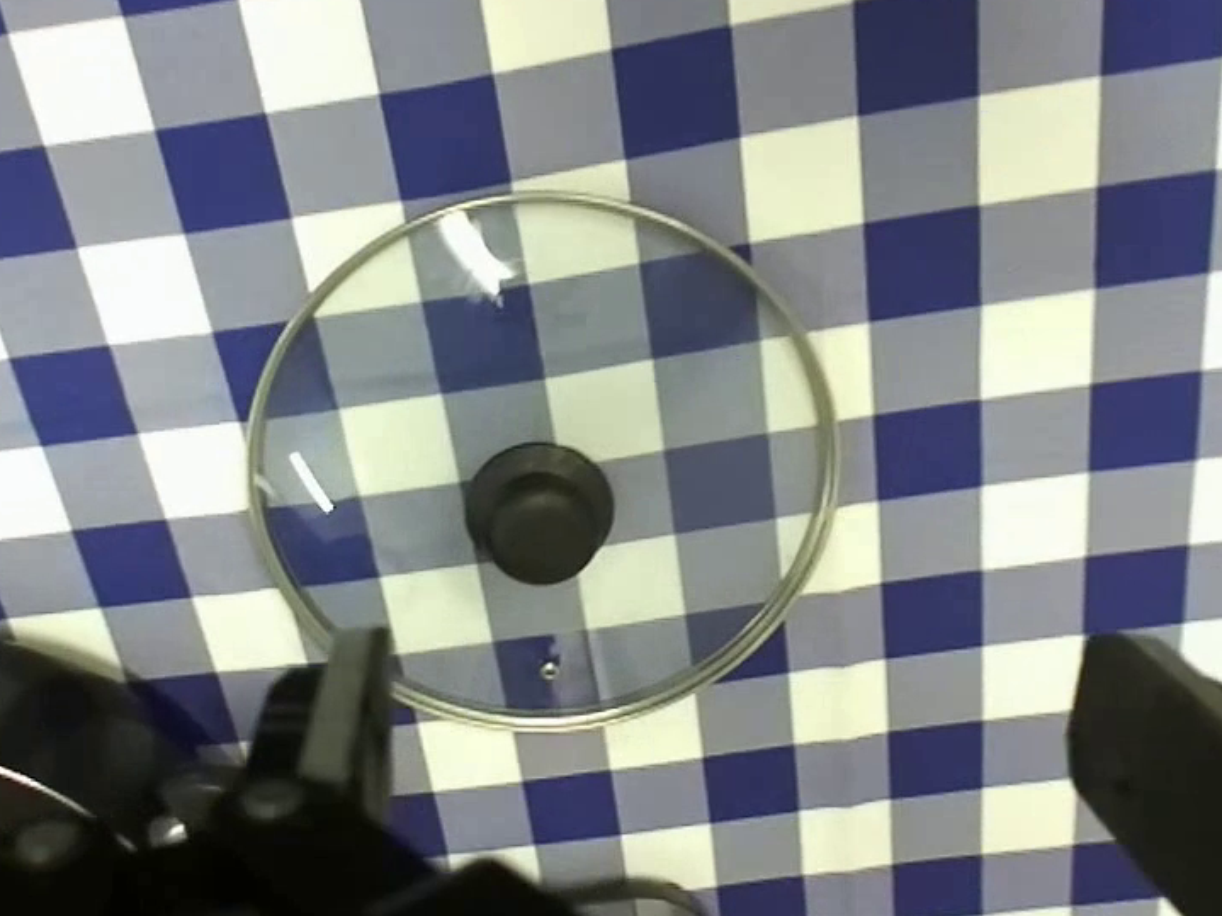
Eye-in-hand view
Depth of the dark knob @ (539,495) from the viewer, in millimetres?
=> 474 mm
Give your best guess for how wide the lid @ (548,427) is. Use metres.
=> 0.248 m
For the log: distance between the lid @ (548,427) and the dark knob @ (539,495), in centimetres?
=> 5.6 cm
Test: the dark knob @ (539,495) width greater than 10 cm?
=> nope
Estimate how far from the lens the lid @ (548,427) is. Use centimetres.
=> 52.1 cm
